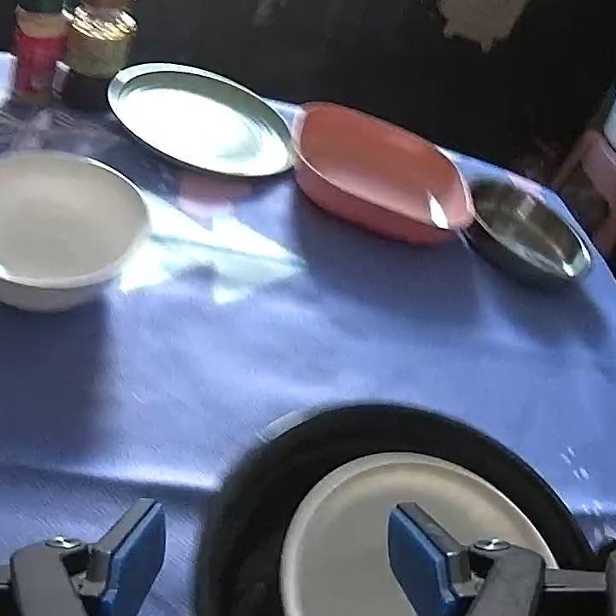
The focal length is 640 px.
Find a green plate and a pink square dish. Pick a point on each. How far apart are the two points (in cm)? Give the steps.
Green plate: at (199, 119), depth ≈ 46.9 cm
Pink square dish: at (365, 170), depth ≈ 49.0 cm
Gap across the image ≈ 13.5 cm
Depth gap = 49.0 - 46.9 = 2.1 cm
Total distance = √(gap across the image² + depth gap²) = √(13.5² + 2.1²) = 13.7 cm
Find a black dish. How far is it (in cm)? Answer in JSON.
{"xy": [252, 539], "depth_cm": 21.1}
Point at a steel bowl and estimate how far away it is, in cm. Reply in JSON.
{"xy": [526, 227], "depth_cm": 51.8}
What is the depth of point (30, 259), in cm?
31.0
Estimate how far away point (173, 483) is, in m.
0.262
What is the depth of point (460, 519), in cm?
23.7
